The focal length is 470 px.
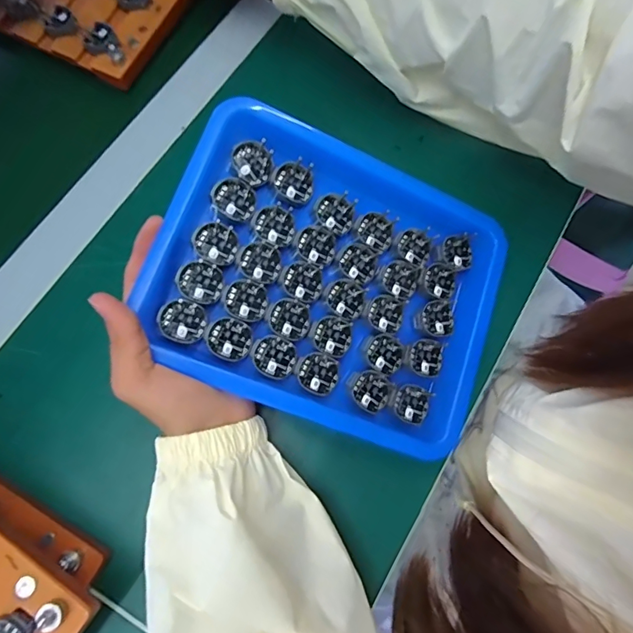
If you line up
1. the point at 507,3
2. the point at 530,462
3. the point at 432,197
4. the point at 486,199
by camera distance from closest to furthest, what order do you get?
the point at 530,462 < the point at 507,3 < the point at 432,197 < the point at 486,199

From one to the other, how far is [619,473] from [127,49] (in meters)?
0.445

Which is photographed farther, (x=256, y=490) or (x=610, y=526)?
(x=256, y=490)

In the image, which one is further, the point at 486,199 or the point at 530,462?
the point at 486,199

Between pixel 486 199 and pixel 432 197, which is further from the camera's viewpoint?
pixel 486 199

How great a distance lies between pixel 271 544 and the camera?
0.254 m

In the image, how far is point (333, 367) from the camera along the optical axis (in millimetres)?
303

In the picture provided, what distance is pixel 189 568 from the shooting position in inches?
9.03

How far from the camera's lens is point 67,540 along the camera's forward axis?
0.276 m

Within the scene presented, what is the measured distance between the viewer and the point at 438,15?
290 millimetres

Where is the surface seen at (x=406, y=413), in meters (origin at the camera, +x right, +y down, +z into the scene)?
(0.060, 0.065, 0.311)

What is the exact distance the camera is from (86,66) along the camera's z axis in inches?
15.19

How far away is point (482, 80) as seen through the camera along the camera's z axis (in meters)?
0.298

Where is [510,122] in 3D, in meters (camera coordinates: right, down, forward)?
(0.125, -0.125, 0.302)

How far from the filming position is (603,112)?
23.8 centimetres

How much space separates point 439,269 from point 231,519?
211 mm

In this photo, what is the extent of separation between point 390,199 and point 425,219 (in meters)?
0.029

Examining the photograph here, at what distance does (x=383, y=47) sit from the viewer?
0.326 metres

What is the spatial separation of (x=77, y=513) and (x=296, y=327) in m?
0.179

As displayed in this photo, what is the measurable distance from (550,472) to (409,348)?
12.0 centimetres

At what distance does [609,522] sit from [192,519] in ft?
0.650

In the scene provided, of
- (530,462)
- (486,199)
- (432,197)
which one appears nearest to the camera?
(530,462)

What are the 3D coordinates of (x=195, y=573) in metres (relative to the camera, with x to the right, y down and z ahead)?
(-0.059, 0.125, 0.227)
